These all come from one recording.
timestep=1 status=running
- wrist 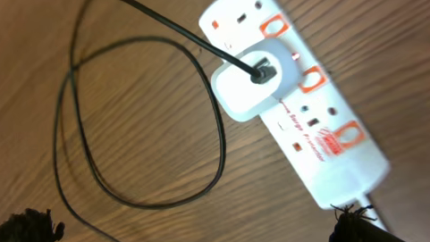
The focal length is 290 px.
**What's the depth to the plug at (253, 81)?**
20.5 centimetres.

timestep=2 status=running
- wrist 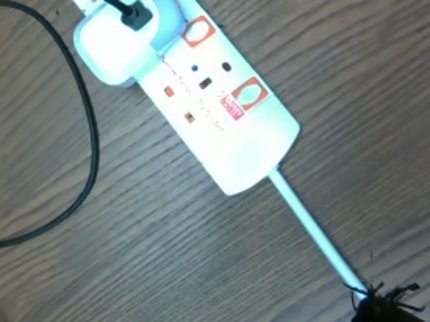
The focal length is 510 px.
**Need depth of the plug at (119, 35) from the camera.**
30.7 centimetres.

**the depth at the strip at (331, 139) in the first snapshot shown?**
24.4 centimetres.

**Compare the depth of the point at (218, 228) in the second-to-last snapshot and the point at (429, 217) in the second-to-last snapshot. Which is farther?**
The point at (218, 228) in the second-to-last snapshot.

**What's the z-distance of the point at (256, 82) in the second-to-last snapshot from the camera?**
20.7 centimetres.

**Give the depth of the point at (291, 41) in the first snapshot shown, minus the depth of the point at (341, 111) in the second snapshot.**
-11.1 centimetres.

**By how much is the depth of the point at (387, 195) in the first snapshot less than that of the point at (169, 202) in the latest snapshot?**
11.0 centimetres.

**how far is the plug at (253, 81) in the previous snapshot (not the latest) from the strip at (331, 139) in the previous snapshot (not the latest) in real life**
9.0 centimetres.

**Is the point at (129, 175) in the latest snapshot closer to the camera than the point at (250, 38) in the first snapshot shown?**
No.

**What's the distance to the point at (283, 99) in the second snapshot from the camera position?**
36.2 centimetres.

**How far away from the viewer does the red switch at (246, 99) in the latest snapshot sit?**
33.8 centimetres.

